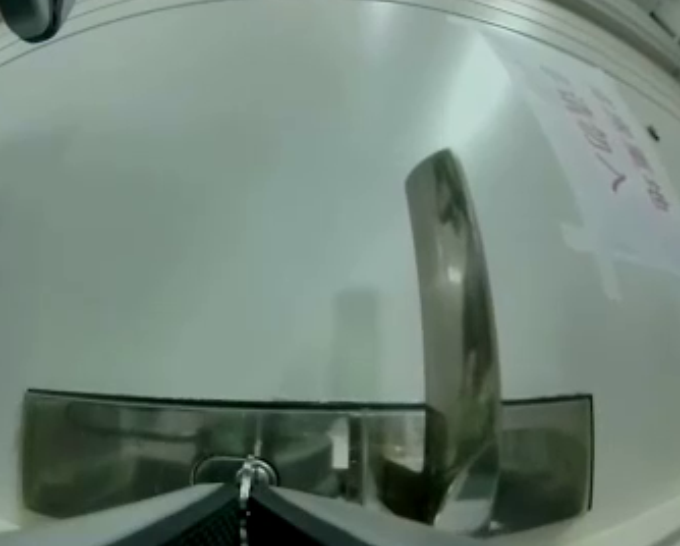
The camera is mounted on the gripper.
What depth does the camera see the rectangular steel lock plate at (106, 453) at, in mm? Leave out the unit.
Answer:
100
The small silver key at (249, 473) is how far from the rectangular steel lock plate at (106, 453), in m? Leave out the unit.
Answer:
0.071
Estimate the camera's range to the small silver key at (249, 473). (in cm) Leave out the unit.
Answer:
11.7
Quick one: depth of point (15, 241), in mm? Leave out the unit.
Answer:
140
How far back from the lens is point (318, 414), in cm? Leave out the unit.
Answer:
13.0
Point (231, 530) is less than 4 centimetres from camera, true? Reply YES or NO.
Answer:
NO
